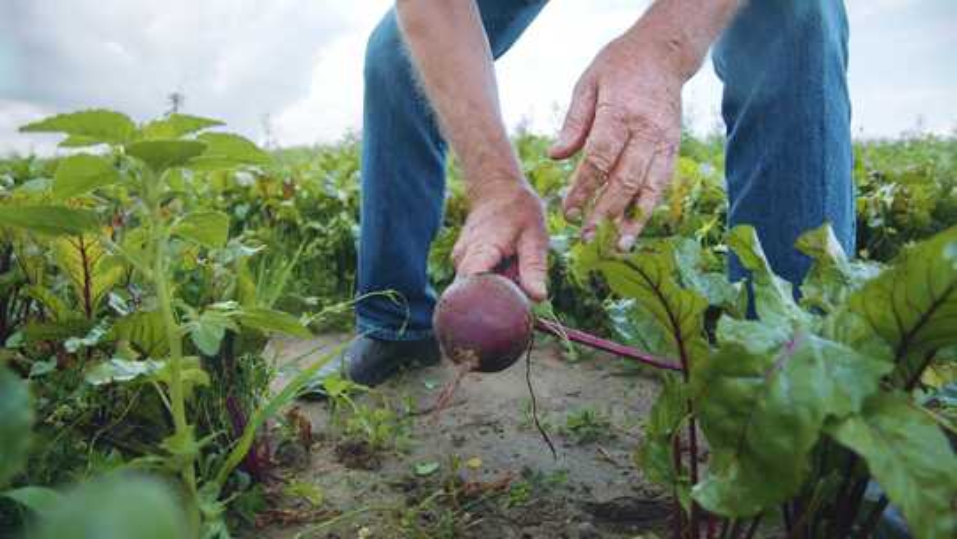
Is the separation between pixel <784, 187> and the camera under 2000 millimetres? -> Yep.
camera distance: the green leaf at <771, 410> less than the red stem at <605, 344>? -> Yep.
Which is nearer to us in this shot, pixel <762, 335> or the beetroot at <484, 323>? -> Pixel <762, 335>, by the look of it.
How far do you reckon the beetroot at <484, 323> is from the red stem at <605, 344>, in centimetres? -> ~10.5 centimetres
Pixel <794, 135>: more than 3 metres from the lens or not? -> Nope.
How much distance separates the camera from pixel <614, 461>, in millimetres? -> It's about 1189 millimetres away.
